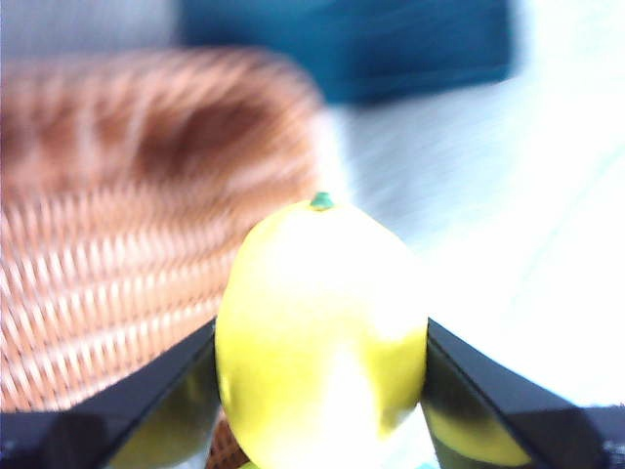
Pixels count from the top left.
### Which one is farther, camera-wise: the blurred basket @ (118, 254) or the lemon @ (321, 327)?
the blurred basket

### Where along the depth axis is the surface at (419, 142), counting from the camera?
approx. 31.7 cm

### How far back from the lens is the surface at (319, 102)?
approx. 26.7 cm

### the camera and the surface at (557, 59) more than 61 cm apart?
no

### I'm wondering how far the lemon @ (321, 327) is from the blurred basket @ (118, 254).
approx. 16.3 cm

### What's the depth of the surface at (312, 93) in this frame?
approx. 26.3 cm

